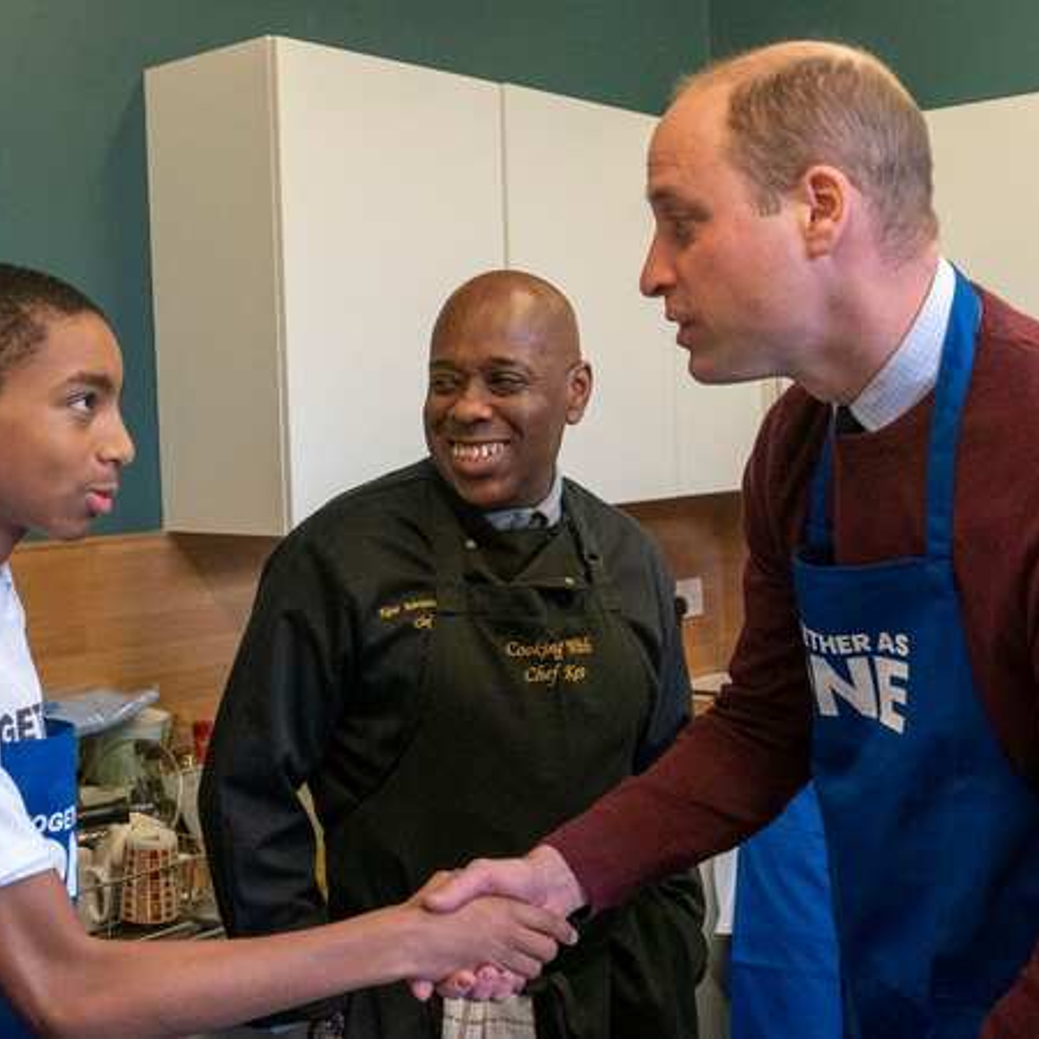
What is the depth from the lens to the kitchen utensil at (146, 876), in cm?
196.4
